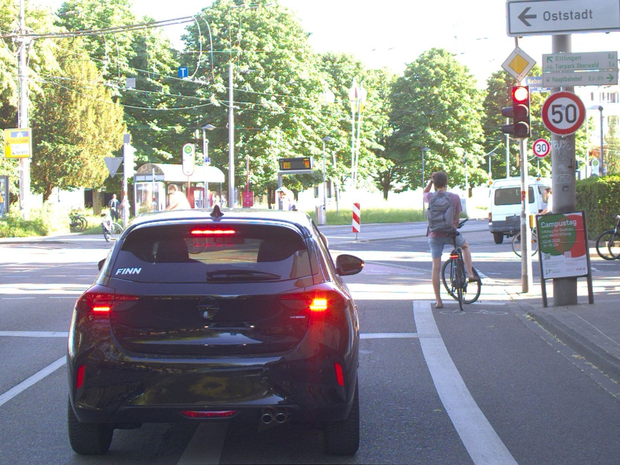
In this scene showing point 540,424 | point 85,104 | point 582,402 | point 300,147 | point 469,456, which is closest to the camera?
point 469,456

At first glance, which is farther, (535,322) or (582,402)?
(535,322)

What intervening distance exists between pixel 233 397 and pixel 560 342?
24.5ft

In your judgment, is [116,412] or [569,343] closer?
[116,412]

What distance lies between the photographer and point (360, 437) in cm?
758

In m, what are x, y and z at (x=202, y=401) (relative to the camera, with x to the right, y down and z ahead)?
(-0.58, 0.90, 7.16)

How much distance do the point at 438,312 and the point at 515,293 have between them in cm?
436

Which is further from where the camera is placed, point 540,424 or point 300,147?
point 300,147

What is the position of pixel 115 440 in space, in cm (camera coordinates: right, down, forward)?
(-115, 122, 785)

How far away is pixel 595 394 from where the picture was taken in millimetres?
10419

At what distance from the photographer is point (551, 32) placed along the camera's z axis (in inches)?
699

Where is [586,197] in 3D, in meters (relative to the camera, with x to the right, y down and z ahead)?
(8.01, -1.00, 38.55)

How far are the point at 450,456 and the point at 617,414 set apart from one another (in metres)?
1.96

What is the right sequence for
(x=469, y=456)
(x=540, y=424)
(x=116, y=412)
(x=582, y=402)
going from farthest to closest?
(x=582, y=402) → (x=540, y=424) → (x=469, y=456) → (x=116, y=412)

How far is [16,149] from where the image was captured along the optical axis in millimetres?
55984

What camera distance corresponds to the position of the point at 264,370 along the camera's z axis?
23.9 feet

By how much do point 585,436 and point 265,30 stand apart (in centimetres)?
6767

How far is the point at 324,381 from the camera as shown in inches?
286

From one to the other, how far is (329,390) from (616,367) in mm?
4916

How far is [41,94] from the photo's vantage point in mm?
62490

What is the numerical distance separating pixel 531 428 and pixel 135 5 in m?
70.3

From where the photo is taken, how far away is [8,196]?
56478 millimetres

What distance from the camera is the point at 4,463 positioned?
756cm
